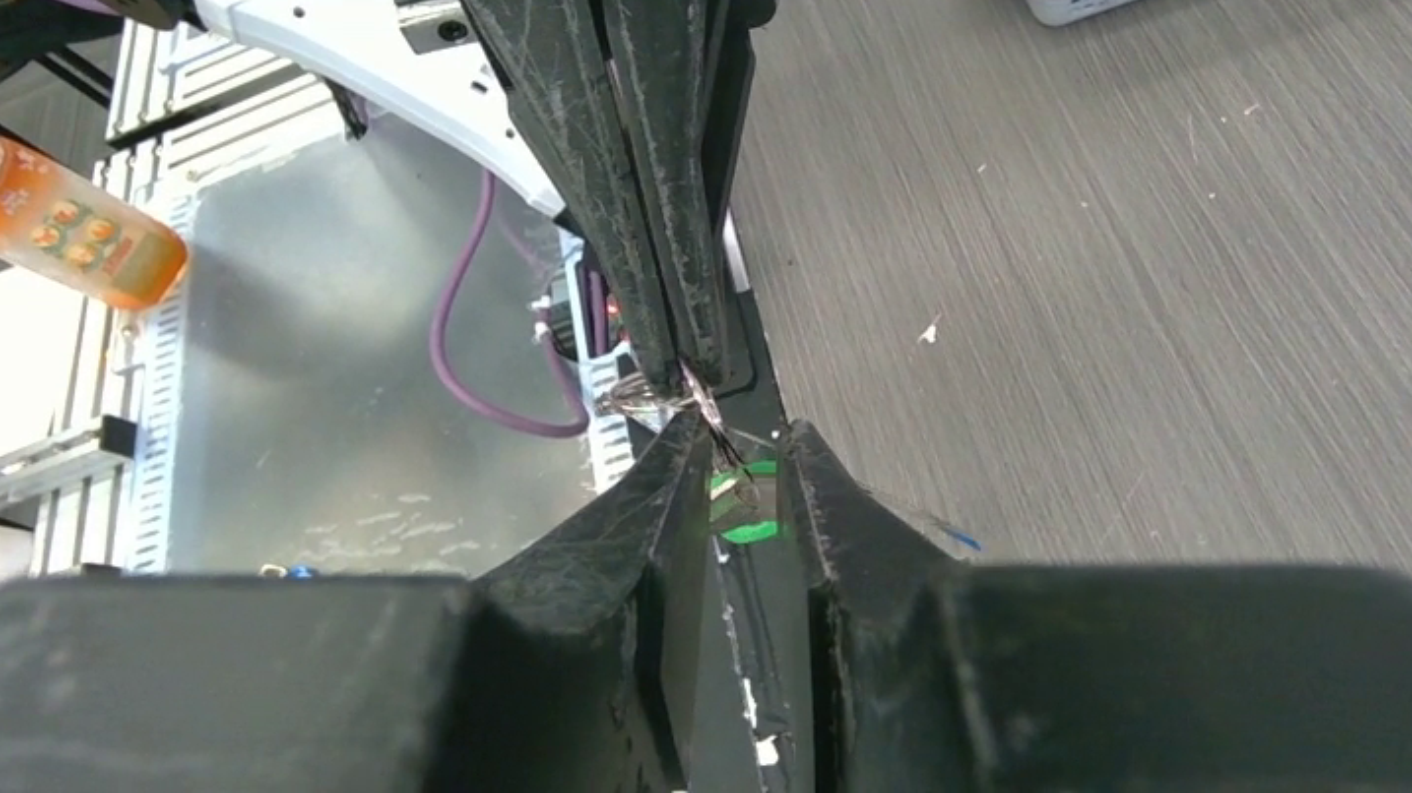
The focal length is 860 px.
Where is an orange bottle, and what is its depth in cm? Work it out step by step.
Pixel: (16, 203)
Opposite edges: (30, 269), (73, 174)
Span in the image = sqrt((73 - 30)^2 + (269 - 174)^2) = 104 px
Real span: about 7.6 cm
Depth = focal length * real span / span in the image = 860 * 7.6 / 104 = 62.8 cm
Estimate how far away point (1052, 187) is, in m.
0.542
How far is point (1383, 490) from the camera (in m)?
0.427
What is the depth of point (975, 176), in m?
0.560
